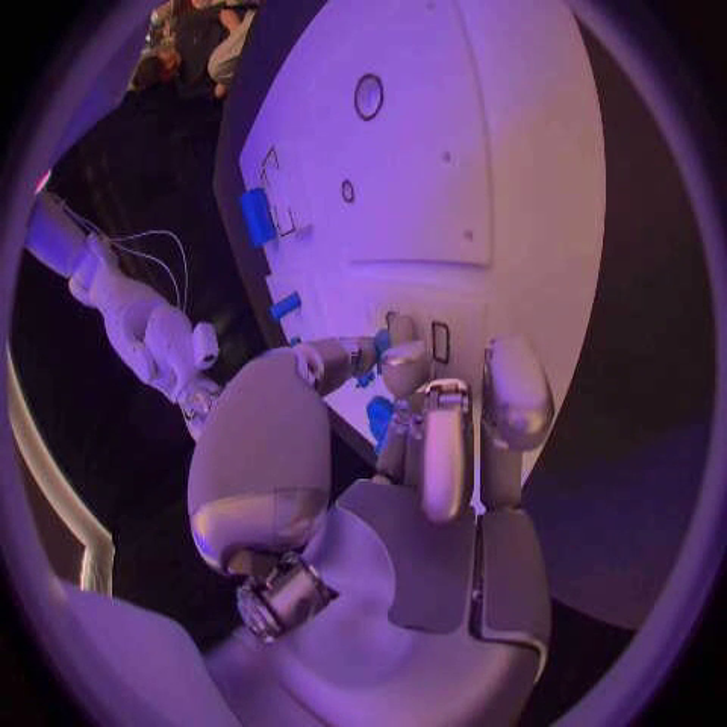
the point at (427, 287) distance from lens: 11.0 cm.
far object the point at (414, 321) vs the point at (371, 171): The point at (414, 321).
which farther the point at (421, 167) or the point at (368, 327): The point at (368, 327).
the point at (435, 185) camera range: 7.8 cm.
the point at (421, 167) distance from the point at (435, 185): 1.0 cm.
estimated 3D distance, the point at (371, 171) to the point at (220, 243): 56.6 cm.
range to the point at (220, 243): 44.8 cm.
line length the point at (427, 287) to the point at (368, 327): 6.6 cm.
